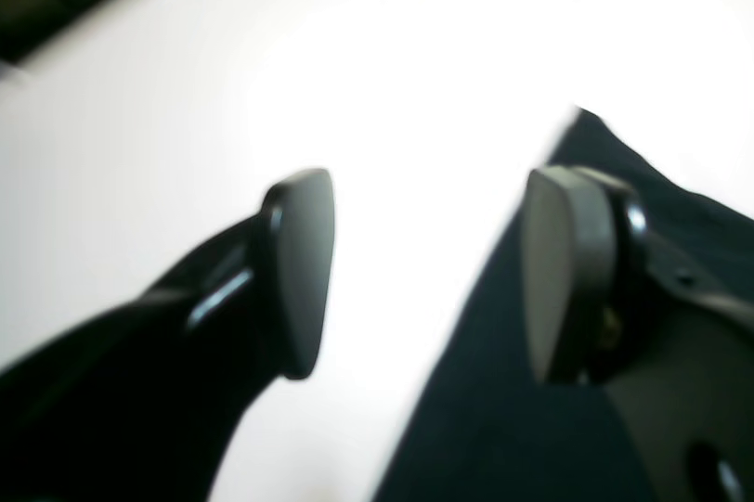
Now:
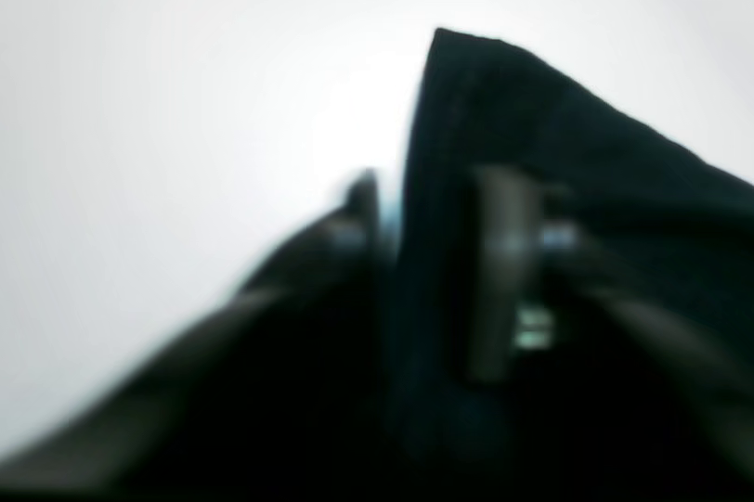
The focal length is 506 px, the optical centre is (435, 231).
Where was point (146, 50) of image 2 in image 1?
[444, 93]
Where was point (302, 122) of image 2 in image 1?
[499, 129]
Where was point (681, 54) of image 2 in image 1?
[647, 138]
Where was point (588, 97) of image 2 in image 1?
[609, 143]
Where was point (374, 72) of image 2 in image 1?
[528, 119]
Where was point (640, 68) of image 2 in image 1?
[630, 139]
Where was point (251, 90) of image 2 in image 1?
[481, 114]
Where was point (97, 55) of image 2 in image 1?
[426, 91]
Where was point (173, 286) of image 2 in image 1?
[447, 170]
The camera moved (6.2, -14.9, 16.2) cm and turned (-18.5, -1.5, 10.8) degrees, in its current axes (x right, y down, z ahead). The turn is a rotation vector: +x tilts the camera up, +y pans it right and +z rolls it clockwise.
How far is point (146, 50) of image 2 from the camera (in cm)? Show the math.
Match in image 1: (444, 93)
Lens distortion: small
Corrected for the turn = (444, 93) rotated by (18.5, 1.5, -10.8) degrees = (412, -107)
Shift in x = 412 - 146 = 266 px
Pixels from centre = 412 - 435 = -23 px
Depth = (focal length * move right - pixels from centre * move ahead) / shift = (506 * 6.2 - (-23) * 16.2) / 266 = (3137.2 - (-372.6)) / 266 = 3509.8 / 266 = 13.2 cm
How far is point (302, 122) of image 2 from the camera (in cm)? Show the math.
Match in image 1: (499, 129)
Lens distortion: small
Corrected for the turn = (499, 129) rotated by (18.5, 1.5, -10.8) degrees = (482, -73)
Shift in y = -73 - 122 = -195 px
Pixels from centre = -73 - 231 = -304 px
Depth = (focal length * move down - pixels from centre * move ahead) / shift = (506 * (-14.9) - (-304) * 16.2) / (-195) = (-7539.4 - (-4924.8)) / (-195) = -2614.6 / (-195) = 13.4 cm
